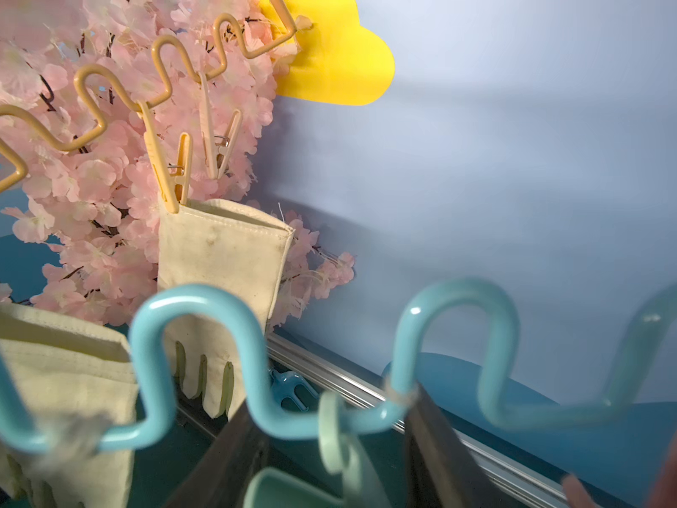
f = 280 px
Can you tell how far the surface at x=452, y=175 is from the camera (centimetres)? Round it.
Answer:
30 cm
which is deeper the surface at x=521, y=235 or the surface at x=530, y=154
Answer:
the surface at x=521, y=235
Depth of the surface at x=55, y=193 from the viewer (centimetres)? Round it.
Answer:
26 cm
